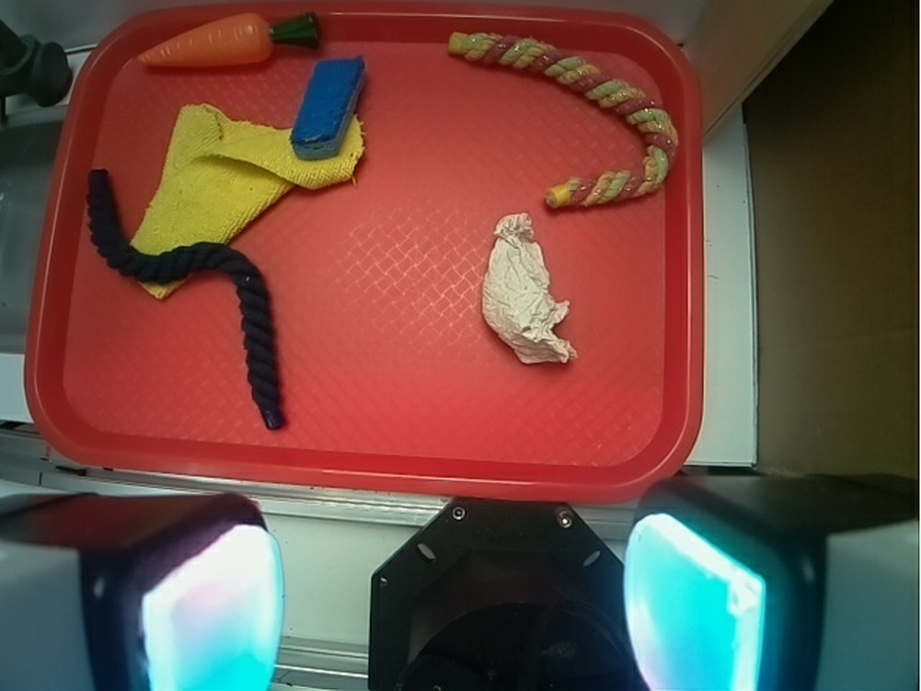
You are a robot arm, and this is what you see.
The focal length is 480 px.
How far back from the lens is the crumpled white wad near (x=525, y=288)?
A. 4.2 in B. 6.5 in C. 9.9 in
C.
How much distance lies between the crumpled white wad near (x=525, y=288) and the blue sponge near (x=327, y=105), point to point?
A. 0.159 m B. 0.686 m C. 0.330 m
A.
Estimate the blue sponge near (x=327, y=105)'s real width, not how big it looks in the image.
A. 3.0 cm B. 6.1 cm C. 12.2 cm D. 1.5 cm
A.
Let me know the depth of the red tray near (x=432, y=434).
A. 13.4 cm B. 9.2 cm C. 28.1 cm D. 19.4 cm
C.
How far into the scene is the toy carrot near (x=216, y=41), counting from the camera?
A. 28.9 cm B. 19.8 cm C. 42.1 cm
A.
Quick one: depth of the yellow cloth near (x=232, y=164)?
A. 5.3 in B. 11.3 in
B.
